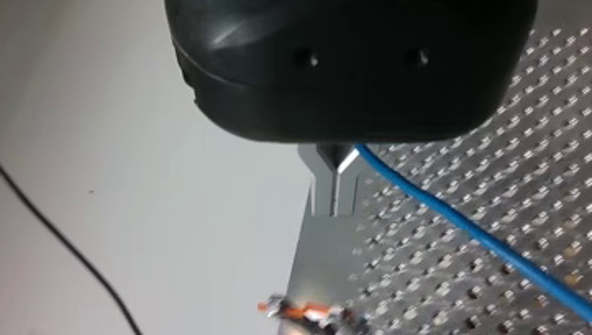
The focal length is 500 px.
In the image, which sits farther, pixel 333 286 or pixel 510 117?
pixel 510 117

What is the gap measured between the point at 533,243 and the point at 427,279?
7.6cm

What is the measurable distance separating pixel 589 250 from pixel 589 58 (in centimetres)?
16.2

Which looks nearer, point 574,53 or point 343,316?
point 343,316

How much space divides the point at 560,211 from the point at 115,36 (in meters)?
0.563

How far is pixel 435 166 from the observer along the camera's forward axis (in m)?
0.391

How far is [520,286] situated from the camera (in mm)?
332

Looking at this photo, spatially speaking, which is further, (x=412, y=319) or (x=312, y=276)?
(x=312, y=276)

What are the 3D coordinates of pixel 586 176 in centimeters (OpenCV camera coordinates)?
(20.5, 0.6, 35.4)

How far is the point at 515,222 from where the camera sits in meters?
0.352

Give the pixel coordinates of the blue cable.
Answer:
[484,242]

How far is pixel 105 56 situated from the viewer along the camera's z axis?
0.652 meters

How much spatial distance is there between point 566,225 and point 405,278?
0.375 ft

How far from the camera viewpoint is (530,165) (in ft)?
1.213

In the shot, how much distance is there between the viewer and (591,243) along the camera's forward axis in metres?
0.331

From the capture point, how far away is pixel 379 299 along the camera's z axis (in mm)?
352

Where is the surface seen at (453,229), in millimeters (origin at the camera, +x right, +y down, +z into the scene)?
(115, 45, 362)

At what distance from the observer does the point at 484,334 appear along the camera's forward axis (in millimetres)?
322
